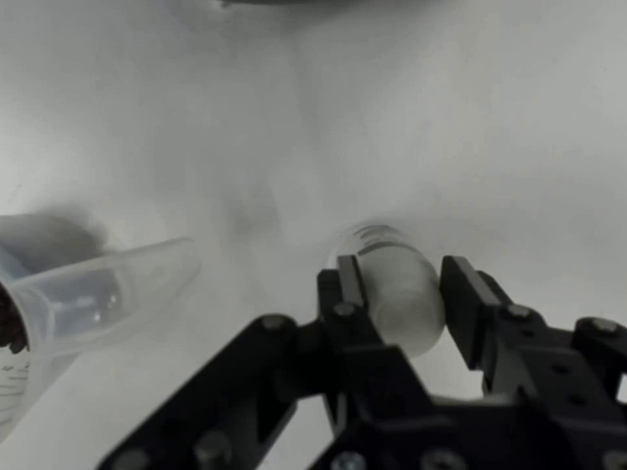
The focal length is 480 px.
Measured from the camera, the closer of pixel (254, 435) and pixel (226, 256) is pixel (254, 435).
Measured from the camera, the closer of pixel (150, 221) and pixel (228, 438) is pixel (228, 438).
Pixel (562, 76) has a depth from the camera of 21.3 cm.
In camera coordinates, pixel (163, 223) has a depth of 22.8 cm.
